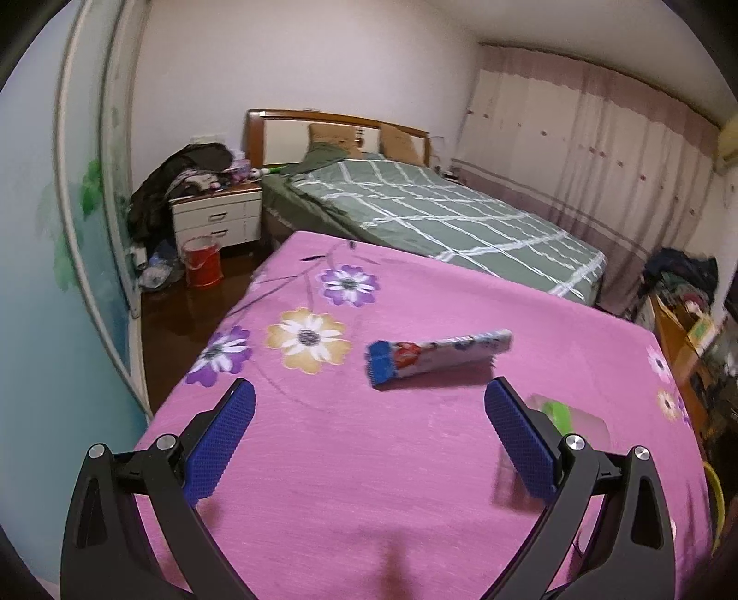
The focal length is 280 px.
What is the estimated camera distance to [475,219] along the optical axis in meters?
1.474

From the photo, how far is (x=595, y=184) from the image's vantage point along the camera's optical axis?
6.506ft

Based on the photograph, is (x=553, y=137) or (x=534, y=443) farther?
(x=553, y=137)

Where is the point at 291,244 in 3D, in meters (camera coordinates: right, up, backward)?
(-0.096, 0.077, -0.356)

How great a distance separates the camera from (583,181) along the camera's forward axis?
6.824ft

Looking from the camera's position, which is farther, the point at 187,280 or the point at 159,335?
the point at 187,280

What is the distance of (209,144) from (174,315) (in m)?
1.093

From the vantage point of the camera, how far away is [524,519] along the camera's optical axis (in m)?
0.123

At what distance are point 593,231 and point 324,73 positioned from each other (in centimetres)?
292.9

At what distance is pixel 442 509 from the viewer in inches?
5.24

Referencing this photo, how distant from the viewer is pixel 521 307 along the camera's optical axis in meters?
0.318

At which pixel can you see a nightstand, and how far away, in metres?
(217, 217), 1.559 metres

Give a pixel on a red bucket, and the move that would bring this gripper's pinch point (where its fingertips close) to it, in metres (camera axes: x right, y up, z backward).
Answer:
(201,263), offset (-0.947, 0.267, -1.305)

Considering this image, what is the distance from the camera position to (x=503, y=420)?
0.089 meters

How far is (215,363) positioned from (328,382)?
92 millimetres

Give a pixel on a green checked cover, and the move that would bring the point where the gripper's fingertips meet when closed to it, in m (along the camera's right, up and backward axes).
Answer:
(425, 208), offset (0.320, 0.548, -1.317)

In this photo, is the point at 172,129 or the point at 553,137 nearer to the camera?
the point at 172,129

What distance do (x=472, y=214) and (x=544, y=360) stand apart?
4.936ft

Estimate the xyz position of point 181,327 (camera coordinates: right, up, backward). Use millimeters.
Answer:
(-957, -122, -1259)

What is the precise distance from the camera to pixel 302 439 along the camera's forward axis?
0.537 feet
